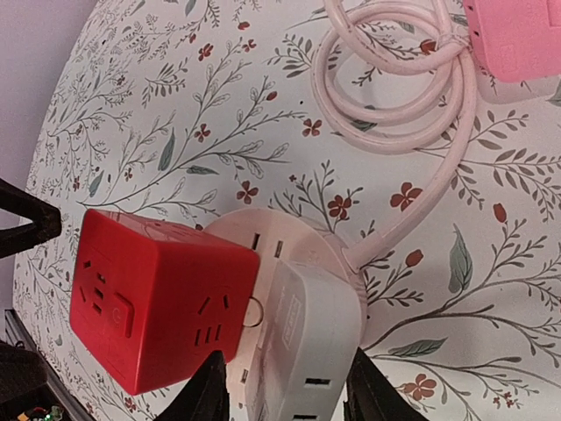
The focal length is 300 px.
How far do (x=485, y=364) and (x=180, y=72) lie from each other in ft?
0.971

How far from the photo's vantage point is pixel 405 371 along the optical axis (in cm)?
12.5

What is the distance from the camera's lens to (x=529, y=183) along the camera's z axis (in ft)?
0.368

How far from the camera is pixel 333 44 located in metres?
0.171

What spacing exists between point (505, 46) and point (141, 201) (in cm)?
25.9

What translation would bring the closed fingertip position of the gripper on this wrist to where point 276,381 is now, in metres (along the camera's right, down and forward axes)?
(-0.003, 0.000, -0.013)

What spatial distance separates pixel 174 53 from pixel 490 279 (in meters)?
0.296

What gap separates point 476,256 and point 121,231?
0.497 feet

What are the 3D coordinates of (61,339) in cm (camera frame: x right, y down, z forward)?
(-26.1, 15.5, 26.5)

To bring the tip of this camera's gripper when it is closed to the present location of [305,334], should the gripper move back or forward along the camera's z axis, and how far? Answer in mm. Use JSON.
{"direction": "back", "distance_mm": 23}

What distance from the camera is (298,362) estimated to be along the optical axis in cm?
7.0

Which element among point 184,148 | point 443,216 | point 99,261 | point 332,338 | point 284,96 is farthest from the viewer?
point 184,148

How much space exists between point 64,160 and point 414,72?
392 mm

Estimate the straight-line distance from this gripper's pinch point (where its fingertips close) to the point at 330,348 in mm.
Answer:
30

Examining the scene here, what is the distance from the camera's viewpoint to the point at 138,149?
238mm

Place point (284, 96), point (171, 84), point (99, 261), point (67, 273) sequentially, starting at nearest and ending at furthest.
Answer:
1. point (99, 261)
2. point (284, 96)
3. point (171, 84)
4. point (67, 273)

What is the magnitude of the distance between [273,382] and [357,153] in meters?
0.118

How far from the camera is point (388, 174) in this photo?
14.6 centimetres

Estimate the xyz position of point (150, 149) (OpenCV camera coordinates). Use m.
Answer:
(-0.109, -0.049, 0.229)

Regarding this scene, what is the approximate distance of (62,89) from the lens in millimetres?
376

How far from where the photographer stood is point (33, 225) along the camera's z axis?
4.29 inches

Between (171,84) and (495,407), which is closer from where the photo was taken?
(495,407)

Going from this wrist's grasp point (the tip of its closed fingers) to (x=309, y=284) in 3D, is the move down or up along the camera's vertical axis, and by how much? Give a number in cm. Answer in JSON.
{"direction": "up", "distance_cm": 3.2}

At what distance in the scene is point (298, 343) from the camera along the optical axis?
0.071 m

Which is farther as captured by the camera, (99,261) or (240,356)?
(240,356)

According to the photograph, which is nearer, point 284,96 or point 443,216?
point 443,216

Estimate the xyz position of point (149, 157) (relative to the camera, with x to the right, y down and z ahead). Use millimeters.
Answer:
(-109, -42, 228)
